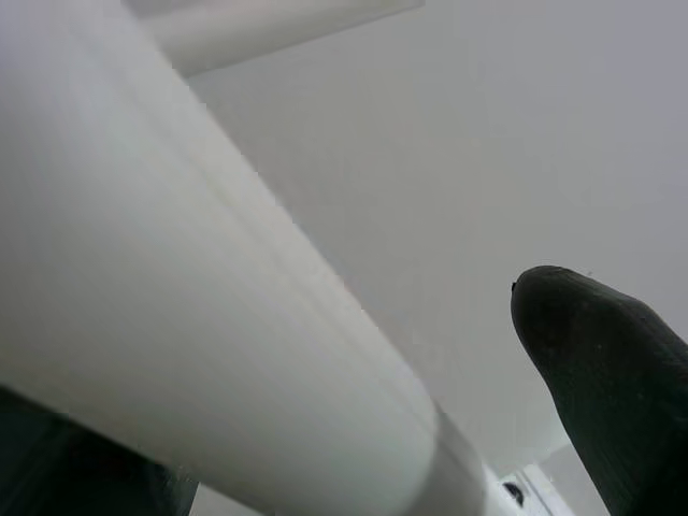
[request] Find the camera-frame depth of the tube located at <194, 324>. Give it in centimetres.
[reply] 7 centimetres
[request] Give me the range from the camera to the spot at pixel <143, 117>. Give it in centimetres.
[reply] 8 centimetres
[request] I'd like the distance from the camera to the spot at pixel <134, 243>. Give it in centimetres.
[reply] 6 centimetres
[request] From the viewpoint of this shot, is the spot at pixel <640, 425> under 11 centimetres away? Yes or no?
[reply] yes
